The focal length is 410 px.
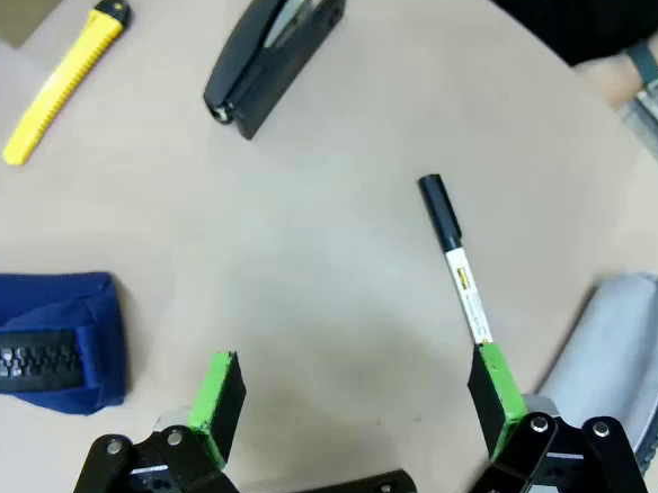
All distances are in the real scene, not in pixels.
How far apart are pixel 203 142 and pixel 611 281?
1.011 ft

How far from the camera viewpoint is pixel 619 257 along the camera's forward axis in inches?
10.79

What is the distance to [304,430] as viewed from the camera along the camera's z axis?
23.4 centimetres

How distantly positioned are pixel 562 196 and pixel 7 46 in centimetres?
47.0

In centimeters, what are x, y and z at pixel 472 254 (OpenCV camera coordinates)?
(9.5, 0.5, 25.9)

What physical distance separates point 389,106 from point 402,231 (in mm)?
86

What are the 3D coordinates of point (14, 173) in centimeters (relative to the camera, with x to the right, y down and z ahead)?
(-22.7, -5.3, 23.1)

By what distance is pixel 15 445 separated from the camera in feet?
0.68

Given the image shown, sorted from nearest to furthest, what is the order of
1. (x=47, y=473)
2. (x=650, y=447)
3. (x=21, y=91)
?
(x=650, y=447) → (x=47, y=473) → (x=21, y=91)

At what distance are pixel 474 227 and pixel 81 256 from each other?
0.849 feet

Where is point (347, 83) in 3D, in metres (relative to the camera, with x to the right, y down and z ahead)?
(0.012, -0.110, 0.263)

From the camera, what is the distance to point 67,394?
171 millimetres

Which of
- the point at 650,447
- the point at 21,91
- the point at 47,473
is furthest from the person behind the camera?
the point at 21,91

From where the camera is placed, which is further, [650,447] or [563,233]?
[563,233]

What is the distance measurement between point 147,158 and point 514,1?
1.163 ft

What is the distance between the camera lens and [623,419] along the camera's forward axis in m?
0.20

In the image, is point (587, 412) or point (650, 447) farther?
point (587, 412)

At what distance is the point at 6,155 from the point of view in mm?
224

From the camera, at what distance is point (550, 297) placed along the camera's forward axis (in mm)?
262

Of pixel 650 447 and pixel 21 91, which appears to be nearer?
pixel 650 447

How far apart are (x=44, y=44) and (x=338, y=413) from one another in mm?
354

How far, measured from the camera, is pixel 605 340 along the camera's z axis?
0.799ft

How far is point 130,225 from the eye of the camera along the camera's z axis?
0.24 meters
